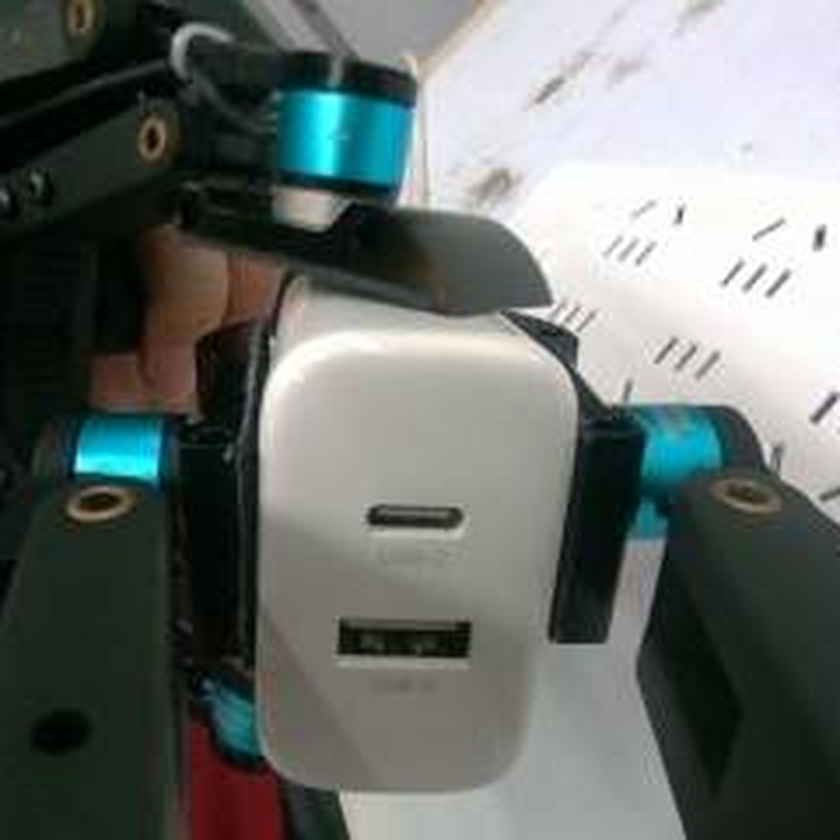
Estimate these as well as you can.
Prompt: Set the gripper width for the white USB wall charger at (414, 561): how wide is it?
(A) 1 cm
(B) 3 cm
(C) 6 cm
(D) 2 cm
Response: (B)

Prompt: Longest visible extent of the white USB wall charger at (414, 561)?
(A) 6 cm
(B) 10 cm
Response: (A)

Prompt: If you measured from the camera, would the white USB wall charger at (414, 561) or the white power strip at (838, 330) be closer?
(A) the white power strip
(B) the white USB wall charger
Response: (B)

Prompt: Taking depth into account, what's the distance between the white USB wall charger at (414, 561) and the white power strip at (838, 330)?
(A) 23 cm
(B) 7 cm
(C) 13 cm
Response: (C)

